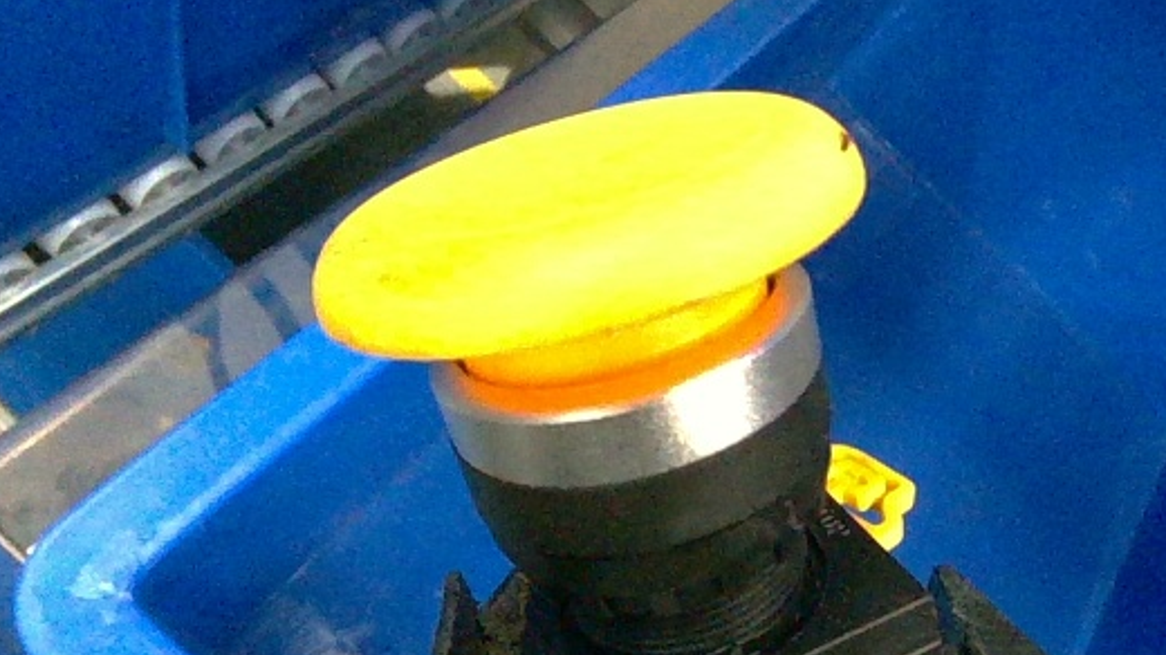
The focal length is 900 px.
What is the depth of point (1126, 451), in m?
0.54
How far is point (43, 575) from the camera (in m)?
0.16
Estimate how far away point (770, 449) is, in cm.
7.2
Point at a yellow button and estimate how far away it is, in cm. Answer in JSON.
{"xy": [570, 229], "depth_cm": 6.4}
